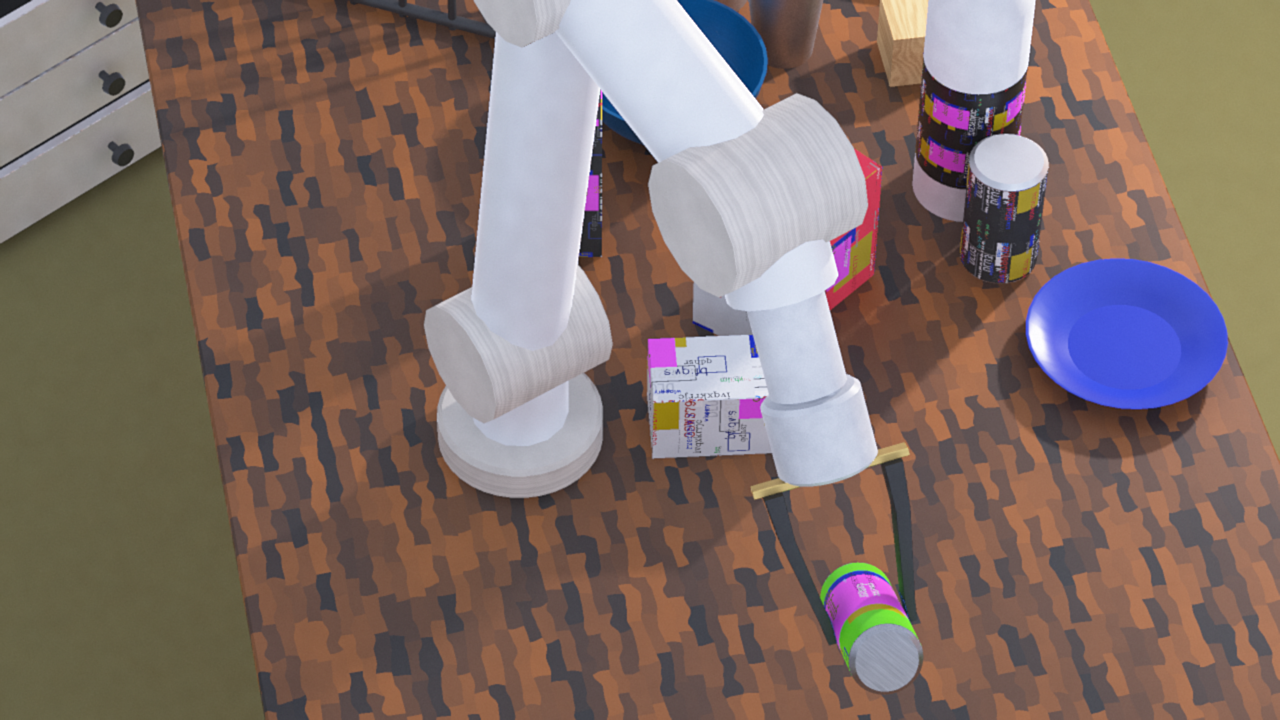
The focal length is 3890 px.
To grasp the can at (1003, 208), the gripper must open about 0.07 meters.
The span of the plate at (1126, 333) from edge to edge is 0.17 meters.
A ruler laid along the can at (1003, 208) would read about 0.13 meters.
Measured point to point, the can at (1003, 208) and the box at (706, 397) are 0.31 meters apart.
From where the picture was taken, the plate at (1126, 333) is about 3.27 meters away.
